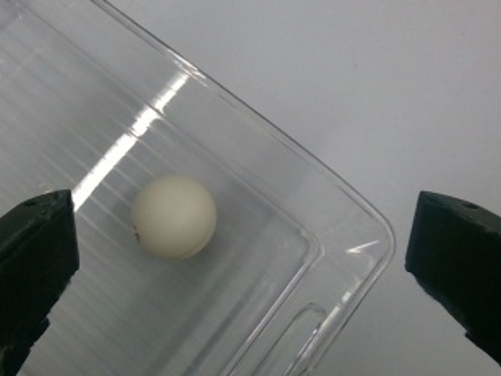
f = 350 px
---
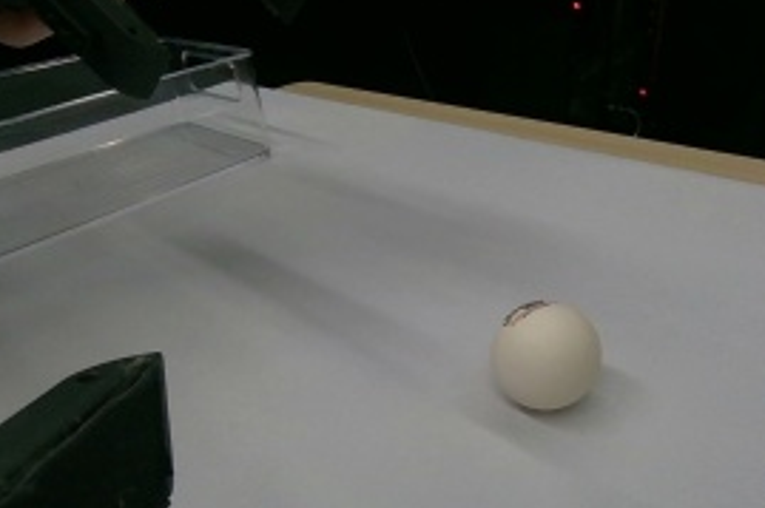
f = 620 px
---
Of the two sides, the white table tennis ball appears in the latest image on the right.
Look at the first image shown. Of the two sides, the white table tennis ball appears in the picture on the left.
